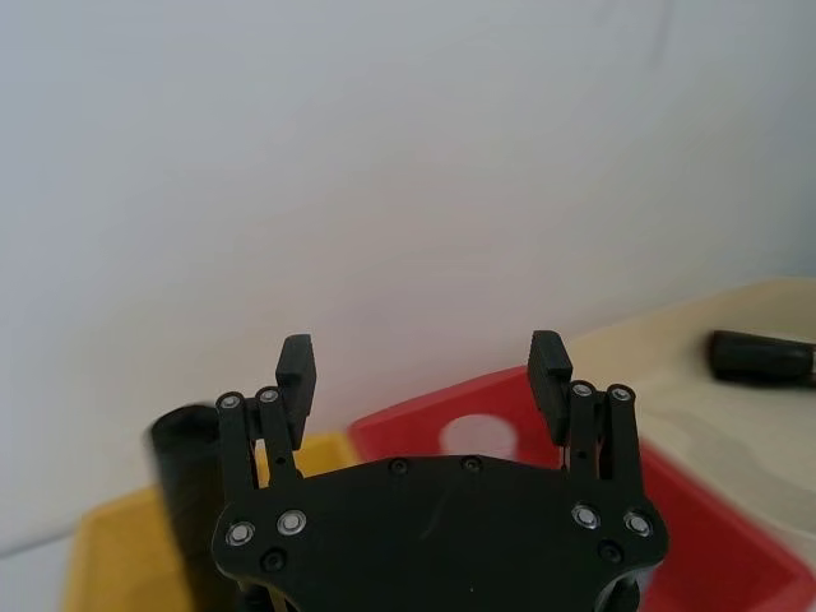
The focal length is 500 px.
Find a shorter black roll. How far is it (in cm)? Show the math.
Pixel: (763, 357)
Edge pixels: (756, 387), (764, 336)
Size in the image = sqrt((764 - 756)^2 + (387 - 336)^2) = 52 px
Actual size ≈ 5.8 cm
Depth = focal length * actual size / size in the image = 500 * 5.8 / 52 = 55.8 cm
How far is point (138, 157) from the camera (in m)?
0.322
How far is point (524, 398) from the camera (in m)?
0.456
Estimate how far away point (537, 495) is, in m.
0.109
